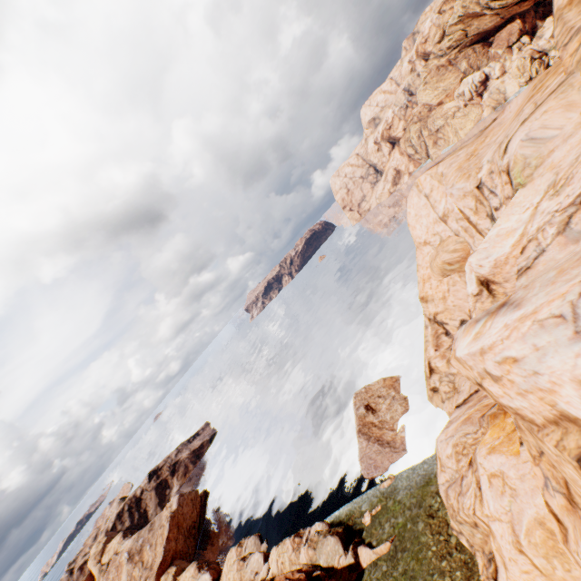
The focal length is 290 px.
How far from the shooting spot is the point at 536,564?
1273 centimetres

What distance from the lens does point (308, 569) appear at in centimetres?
2725

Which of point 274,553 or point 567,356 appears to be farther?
point 274,553

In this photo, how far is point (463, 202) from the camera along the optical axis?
21562 mm

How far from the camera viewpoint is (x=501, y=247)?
13.6m

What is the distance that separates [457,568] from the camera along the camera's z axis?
1905 cm

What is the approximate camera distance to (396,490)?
29.3 meters

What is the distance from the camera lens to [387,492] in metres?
30.2

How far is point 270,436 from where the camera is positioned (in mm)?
62312

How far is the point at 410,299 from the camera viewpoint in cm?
5553

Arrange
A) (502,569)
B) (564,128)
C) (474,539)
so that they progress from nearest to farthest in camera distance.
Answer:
(564,128) → (502,569) → (474,539)

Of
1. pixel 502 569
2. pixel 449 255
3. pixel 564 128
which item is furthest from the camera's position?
pixel 449 255

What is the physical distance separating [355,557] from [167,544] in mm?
42670

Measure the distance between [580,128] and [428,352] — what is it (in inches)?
1022

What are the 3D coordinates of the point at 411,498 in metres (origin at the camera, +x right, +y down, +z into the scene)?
(11.17, 19.21, 26.78)

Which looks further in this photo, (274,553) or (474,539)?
(274,553)

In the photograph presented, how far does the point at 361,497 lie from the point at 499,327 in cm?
3389

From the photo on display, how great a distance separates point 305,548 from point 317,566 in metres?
1.99

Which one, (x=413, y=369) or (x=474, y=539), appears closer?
(x=474, y=539)

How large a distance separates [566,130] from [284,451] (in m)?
56.3

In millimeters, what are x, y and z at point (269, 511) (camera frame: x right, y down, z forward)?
(-3286, 34052, 44750)

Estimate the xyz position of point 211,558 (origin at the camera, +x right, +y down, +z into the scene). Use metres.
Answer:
(-13.24, 44.70, 48.41)

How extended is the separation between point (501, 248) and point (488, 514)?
14.0 metres
